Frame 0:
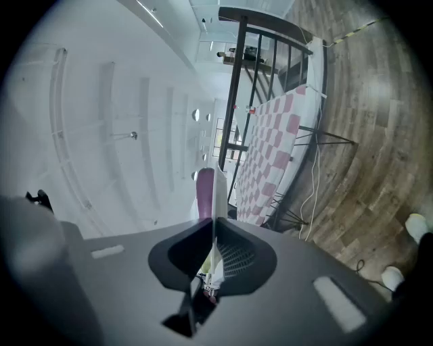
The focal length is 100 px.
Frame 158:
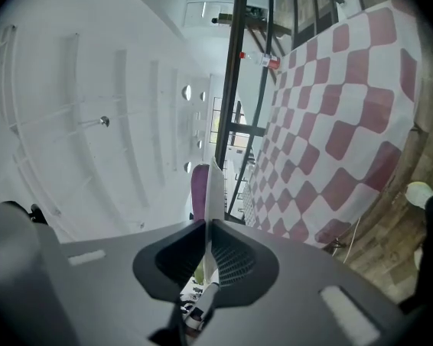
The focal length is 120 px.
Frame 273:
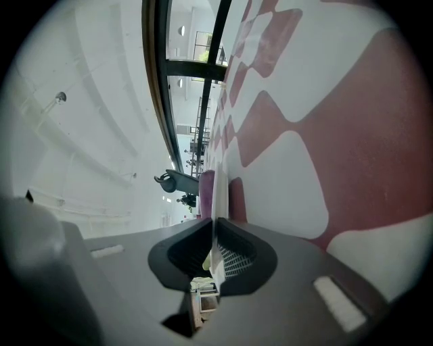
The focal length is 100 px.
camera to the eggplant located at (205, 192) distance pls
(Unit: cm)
Around 16.3 centimeters.
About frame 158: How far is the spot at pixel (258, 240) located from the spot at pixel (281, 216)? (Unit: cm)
I'd say 42.2 centimeters.
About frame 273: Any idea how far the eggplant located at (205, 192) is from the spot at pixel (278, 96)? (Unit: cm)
About 15.4 centimeters, straight-line.
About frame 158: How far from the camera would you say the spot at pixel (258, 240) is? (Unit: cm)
About 7.4 centimeters.
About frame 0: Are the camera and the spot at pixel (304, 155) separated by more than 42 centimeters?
yes
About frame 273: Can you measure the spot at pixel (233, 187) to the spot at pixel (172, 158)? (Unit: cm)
That's roughly 81.1 centimeters.
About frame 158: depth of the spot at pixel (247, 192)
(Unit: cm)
Roughly 91.0 centimeters.
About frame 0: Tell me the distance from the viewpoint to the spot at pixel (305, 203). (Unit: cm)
It's 94.2 centimeters away.
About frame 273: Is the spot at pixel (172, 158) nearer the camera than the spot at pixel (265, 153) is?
no
